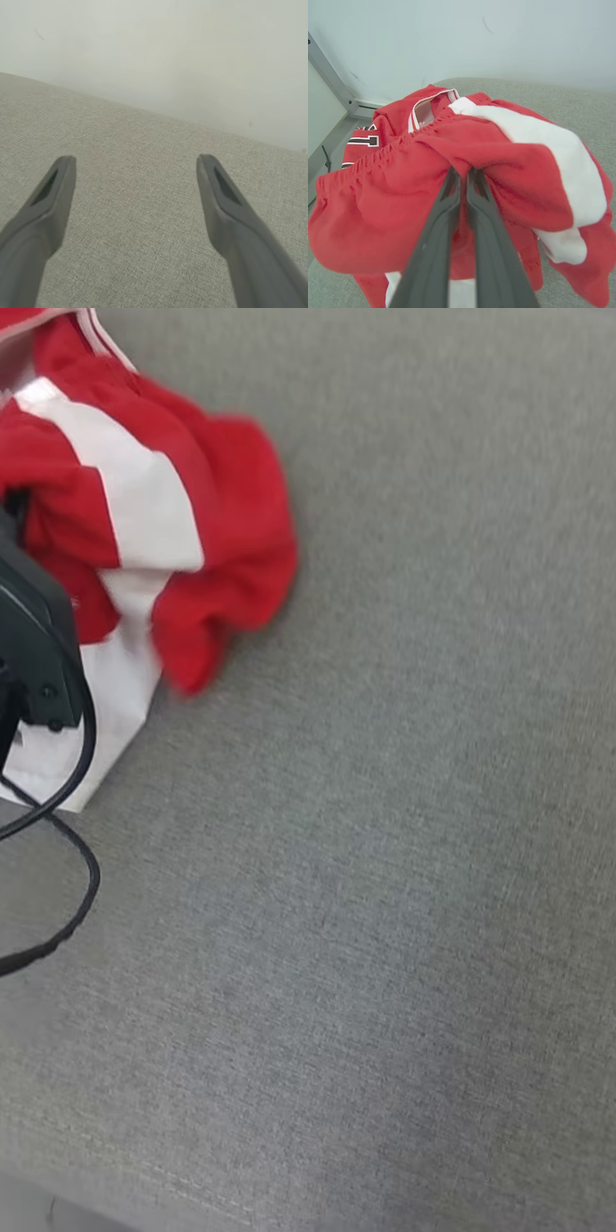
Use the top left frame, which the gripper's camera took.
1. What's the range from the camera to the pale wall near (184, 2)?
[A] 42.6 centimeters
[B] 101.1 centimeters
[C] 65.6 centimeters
A
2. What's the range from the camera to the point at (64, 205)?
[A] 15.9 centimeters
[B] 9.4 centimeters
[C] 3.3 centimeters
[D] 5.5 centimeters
B
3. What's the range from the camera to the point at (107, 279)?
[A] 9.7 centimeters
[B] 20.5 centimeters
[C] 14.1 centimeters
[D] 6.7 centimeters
B
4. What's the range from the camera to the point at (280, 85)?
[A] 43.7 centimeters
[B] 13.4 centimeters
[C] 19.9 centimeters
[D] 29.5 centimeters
A
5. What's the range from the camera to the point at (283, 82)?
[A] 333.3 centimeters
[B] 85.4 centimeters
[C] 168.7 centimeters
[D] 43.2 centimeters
D
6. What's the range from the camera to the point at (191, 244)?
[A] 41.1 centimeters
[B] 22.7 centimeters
B
